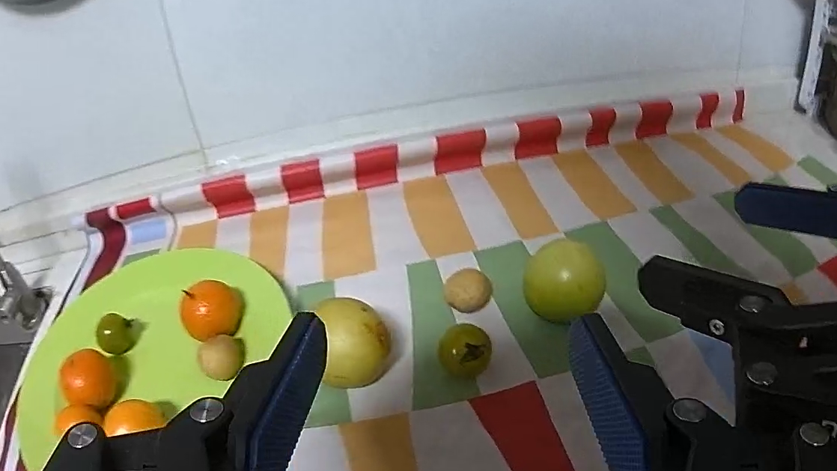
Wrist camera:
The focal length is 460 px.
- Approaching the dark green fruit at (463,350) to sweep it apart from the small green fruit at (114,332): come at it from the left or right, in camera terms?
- left
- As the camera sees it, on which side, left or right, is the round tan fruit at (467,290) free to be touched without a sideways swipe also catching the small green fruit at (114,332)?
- right
